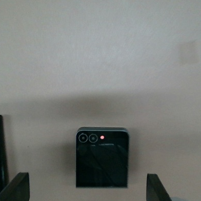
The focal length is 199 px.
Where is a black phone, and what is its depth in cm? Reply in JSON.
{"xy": [102, 157], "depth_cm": 26.8}
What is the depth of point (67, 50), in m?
0.262
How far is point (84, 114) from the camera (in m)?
0.275
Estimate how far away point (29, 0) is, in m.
0.252
